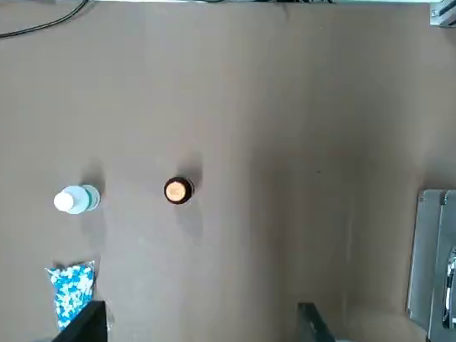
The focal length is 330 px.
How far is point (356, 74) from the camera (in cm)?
59.1
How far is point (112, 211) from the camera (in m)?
0.59
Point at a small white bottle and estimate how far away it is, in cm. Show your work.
Position in the image: (74, 199)
Edge pixels: (77, 185), (77, 213)
Size in pixels = 213 − 185 = 28 px
True size ≈ 4.6 cm
Distance = focal length × true size / size in pixels = 330 × 4.6 / 28 = 54.2 cm
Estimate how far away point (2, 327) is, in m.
0.60
